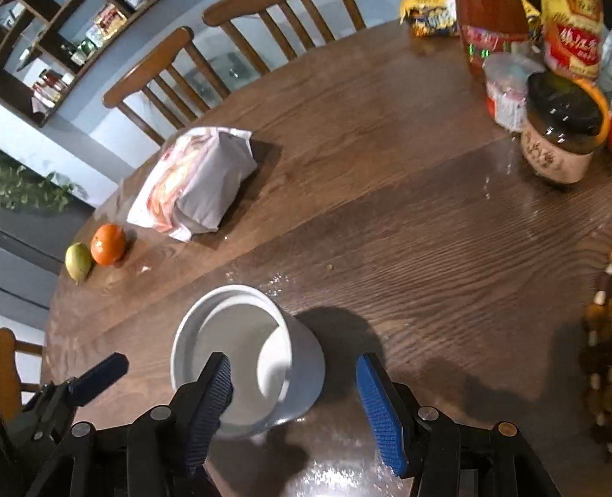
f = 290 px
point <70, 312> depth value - 41 centimeters
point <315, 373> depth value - 15 centimeters
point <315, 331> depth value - 19 centimeters
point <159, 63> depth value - 77 centimeters
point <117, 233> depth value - 34 centimeters
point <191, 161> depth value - 25 centimeters
